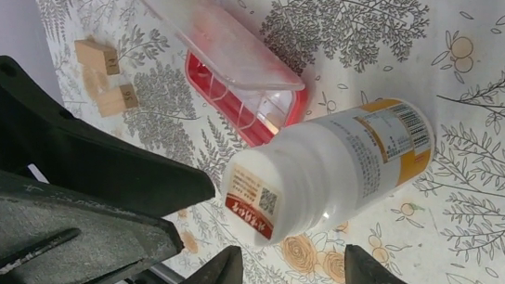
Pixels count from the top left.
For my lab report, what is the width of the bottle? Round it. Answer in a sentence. I'd estimate 5 cm.
